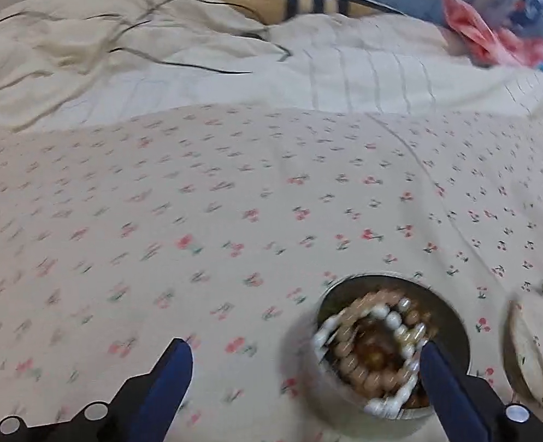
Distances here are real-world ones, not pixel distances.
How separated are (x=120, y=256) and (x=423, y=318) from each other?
0.220 meters

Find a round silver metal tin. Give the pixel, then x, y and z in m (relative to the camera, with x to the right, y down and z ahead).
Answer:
(387, 352), at (0.065, 0.074, 0.173)

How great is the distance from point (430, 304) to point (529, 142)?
1.495 feet

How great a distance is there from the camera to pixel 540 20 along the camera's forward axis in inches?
29.65

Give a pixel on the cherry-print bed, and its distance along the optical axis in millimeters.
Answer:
(196, 236), 260 millimeters

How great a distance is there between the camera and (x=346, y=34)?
2.220ft

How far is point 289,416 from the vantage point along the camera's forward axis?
0.172m

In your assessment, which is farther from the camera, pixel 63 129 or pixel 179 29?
pixel 179 29

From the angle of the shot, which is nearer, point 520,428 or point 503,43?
point 520,428

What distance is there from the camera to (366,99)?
1.681 feet

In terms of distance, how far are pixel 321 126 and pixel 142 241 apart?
27.5 cm

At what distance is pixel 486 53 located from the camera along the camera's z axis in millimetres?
660

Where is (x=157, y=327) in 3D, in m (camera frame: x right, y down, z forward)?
(-0.075, 0.066, 0.201)

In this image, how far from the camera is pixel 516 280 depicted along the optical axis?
0.801 ft

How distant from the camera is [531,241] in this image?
28.1 cm

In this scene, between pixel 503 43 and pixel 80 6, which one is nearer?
pixel 80 6

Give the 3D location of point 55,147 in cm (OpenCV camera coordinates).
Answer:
(-29.0, -10.3, 37.8)

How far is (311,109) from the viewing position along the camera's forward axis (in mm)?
484

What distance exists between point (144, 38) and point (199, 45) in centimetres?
11.3

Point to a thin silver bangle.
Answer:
(521, 341)
